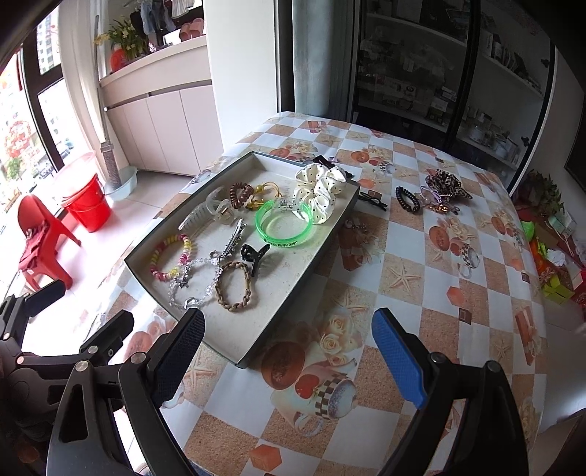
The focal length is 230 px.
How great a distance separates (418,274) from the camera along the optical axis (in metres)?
0.27

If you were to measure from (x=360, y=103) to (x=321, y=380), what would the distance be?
1043 millimetres

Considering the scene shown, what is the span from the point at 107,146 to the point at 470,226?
185.0cm

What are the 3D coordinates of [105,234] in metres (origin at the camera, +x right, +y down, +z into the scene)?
(-1.167, -0.098, 1.097)

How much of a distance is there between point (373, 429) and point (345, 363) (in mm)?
82

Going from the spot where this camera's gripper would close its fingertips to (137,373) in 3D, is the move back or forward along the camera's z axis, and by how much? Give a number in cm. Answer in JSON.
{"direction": "back", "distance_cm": 7.0}

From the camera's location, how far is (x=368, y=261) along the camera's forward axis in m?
0.28

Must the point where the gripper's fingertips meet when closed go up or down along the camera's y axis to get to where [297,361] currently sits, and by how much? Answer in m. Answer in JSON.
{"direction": "down", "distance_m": 0.078}

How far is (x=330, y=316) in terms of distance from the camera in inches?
9.39

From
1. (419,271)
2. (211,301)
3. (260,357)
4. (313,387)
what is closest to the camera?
(313,387)

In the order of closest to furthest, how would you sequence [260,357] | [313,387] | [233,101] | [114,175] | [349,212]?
[313,387] → [260,357] → [349,212] → [233,101] → [114,175]

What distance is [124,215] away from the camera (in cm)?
119.1

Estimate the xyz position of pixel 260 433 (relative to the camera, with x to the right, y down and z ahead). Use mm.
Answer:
(-25, 177, 162)

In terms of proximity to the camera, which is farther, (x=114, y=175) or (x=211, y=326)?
(x=114, y=175)

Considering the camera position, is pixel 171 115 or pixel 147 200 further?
pixel 147 200

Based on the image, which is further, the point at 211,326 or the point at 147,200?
the point at 147,200

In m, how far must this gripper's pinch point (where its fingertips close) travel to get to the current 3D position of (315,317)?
0.12

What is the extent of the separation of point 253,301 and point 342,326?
10.3 centimetres

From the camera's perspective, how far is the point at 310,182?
0.32 m

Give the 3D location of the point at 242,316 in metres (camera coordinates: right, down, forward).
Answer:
(-0.048, 0.072, 0.235)

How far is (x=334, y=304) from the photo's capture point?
247mm

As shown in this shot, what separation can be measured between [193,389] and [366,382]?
178mm

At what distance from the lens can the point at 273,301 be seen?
0.807ft

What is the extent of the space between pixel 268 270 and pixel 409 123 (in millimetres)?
979

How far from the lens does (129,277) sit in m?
0.27

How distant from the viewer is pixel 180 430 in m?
0.16

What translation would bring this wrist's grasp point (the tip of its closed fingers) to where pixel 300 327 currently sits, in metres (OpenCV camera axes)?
(0.013, 0.047, 0.103)
